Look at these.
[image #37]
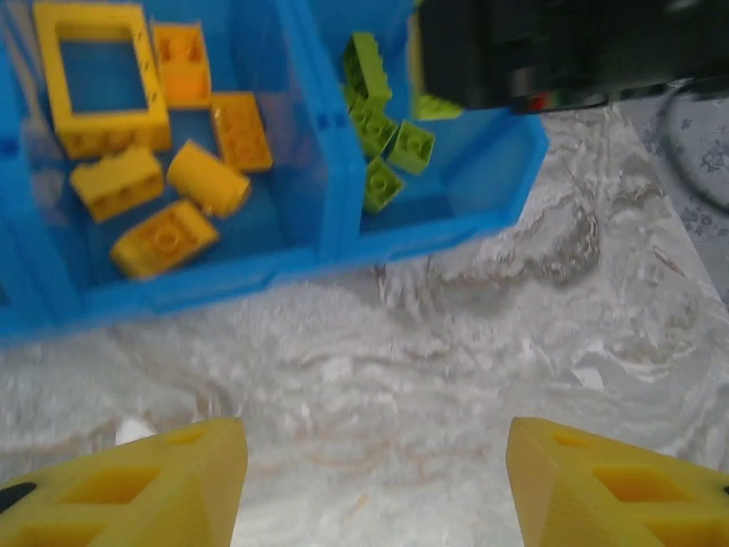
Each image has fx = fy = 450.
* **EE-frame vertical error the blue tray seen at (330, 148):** 3 cm up
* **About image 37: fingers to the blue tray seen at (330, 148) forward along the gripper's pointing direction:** 18 cm
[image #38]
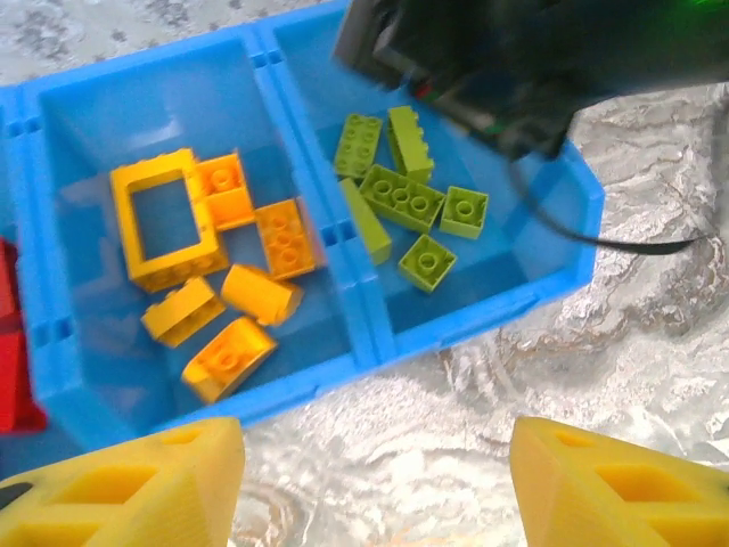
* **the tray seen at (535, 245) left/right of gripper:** Right
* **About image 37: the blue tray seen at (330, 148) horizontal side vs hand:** Left
